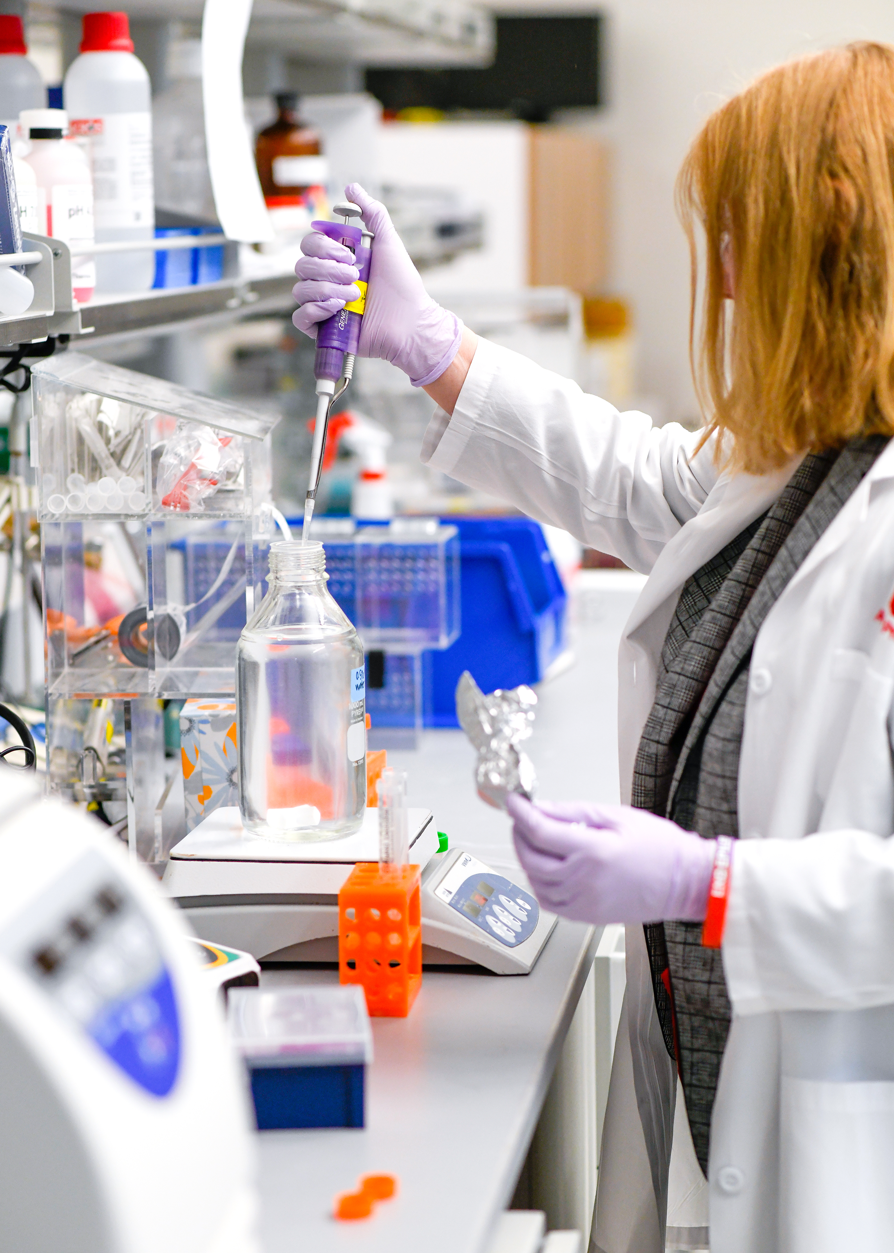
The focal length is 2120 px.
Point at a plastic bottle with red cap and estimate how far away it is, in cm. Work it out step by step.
Location: (114, 145)
Endpoints: (102, 13), (129, 291)
Span in pixels = √((129 - 102)² + (291 - 13)²) = 279 px
True span ≈ 23.5 cm
Depth = focal length · true span / span in pixels = 2120 · 23.5 / 279 = 178.6 cm
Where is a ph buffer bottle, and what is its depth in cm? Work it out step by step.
Location: (301, 707)
Endpoints: (296, 542), (304, 840)
Span in pixels = √((304 - 296)² + (840 - 542)²) = 298 px
True span ≈ 22.0 cm
Depth = focal length · true span / span in pixels = 2120 · 22.0 / 298 = 156.5 cm
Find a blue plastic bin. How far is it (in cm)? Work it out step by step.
Location: (488, 618)
Endpoints: (368, 701), (551, 560)
Span in pixels = √((551 - 368)² + (701 - 560)²) = 231 px
True span ≈ 23.4 cm
Depth = focal length · true span / span in pixels = 2120 · 23.4 / 231 = 214.8 cm
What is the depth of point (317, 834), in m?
1.54
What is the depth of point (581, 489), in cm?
169.7
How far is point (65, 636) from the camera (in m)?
1.66
